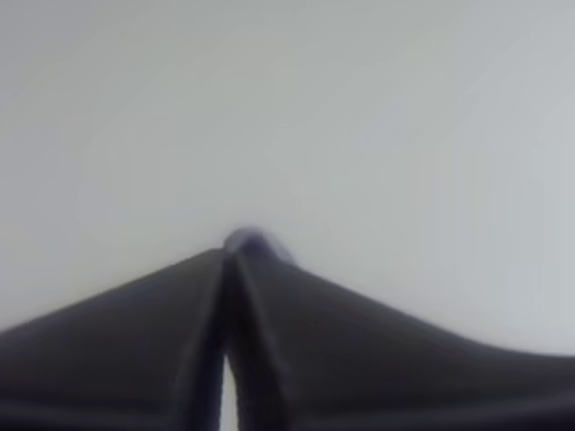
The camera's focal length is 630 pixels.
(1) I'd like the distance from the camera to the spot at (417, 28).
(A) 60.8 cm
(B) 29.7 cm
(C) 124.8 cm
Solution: A
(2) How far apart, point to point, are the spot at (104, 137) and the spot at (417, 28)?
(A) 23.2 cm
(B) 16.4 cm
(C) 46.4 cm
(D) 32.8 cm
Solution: D
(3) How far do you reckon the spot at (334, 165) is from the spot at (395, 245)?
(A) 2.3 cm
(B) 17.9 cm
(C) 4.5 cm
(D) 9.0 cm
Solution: D
